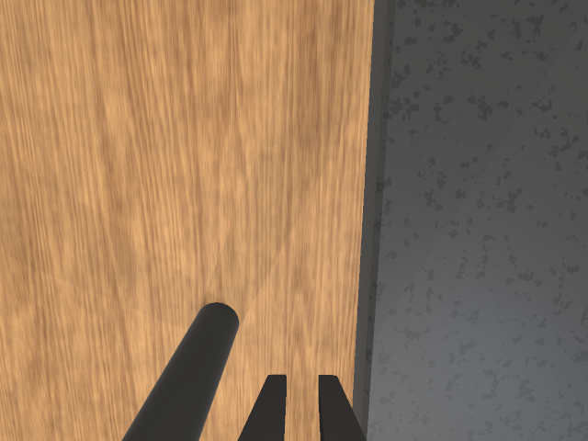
(1) Need to know: does aligning with the spot at pixel (516, 13) require a leftward move of the jaws?
Solution: No.
(2) In this wrist-cam shot, is the spot at pixel (472, 340) on the left or the right side of the fingers?
Solution: Right.
(3) Report the distance the spot at pixel (516, 13) lies ahead of the fingertips along the gripper's heading.
Solution: 29 millimetres.
(4) Looking at the image, does the spot at pixel (436, 302) sit to the right of the end effector?
Solution: Yes.
(5) After a 17 millimetres push forward along its pointing axis, is the end effector still shy of the spot at pixel (472, 340)?
Solution: Yes.
(6) how far do I still have to push forward to be even with the spot at pixel (436, 302)
Solution: 31 millimetres.
